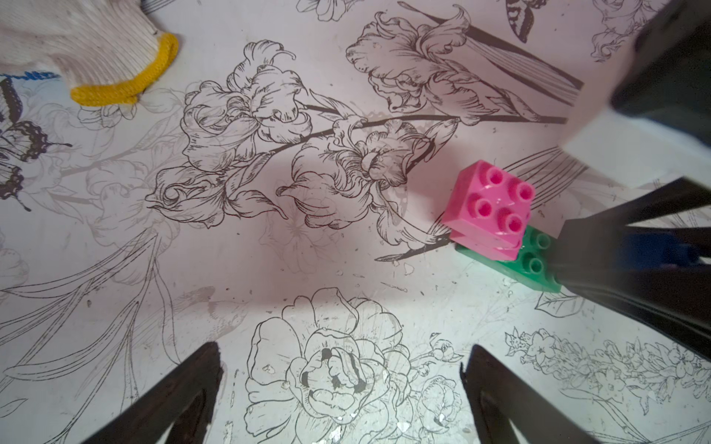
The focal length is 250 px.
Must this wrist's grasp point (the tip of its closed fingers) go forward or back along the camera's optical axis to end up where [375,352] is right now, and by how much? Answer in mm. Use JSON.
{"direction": "forward", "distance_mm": 68}

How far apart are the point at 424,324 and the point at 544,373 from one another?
0.089 metres

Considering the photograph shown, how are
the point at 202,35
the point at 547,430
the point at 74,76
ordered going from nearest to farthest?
1. the point at 547,430
2. the point at 74,76
3. the point at 202,35

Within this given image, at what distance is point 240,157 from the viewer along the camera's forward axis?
176 mm

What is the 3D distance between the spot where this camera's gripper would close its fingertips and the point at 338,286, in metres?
0.073

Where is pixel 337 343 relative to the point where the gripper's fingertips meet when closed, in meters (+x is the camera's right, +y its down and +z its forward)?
(-0.005, 0.027, 0.067)

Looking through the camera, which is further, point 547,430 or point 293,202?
point 293,202

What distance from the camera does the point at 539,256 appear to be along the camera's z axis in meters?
0.161

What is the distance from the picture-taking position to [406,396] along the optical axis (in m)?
0.161

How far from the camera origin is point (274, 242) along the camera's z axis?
169 mm

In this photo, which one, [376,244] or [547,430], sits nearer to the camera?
[547,430]

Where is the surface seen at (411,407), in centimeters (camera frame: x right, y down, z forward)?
(4.4, 11.5, 16.0)

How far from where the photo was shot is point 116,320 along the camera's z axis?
0.507 ft

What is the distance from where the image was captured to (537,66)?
20.6 cm

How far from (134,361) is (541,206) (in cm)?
29.3

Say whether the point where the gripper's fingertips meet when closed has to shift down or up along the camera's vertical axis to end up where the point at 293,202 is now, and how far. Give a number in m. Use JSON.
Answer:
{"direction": "up", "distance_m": 0.060}

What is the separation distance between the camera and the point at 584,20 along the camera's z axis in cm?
21.7

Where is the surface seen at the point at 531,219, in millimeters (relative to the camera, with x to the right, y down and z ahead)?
(140, 2, 186)

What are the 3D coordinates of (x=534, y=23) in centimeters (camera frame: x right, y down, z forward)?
(16.3, -15.5, 21.2)

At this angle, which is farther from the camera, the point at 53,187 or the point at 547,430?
the point at 53,187

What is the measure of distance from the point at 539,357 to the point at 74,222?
321 mm

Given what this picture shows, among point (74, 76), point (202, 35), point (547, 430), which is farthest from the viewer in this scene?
point (202, 35)

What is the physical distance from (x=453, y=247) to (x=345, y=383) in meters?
0.112

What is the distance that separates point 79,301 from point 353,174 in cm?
18.9

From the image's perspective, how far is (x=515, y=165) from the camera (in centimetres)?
19.1

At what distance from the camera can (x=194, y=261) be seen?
0.163m

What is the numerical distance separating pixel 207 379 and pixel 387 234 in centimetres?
12.5
